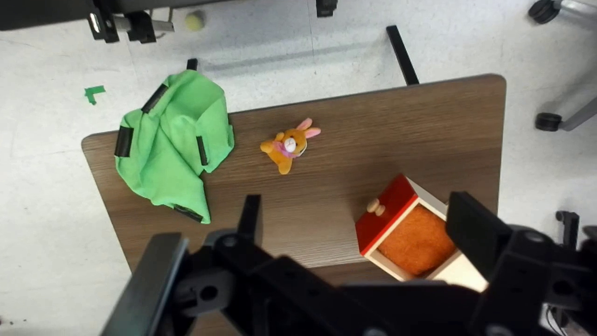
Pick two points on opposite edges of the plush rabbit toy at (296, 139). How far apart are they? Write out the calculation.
Real size: about 7.7 cm
Endpoints: (272, 160), (312, 127)
Size in pixels = sqrt((312 - 272)^2 + (160 - 127)^2) = 52 px
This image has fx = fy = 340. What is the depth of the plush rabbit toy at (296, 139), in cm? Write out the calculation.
Distance = focal length * real size / size in pixels = 340 * 7.7 / 52 = 50.3 cm
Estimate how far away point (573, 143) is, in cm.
123.5
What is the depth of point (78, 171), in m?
1.34
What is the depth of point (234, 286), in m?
0.10
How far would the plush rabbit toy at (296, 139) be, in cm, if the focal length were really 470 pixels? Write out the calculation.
Distance = focal length * real size / size in pixels = 470 * 7.7 / 52 = 69.6 cm
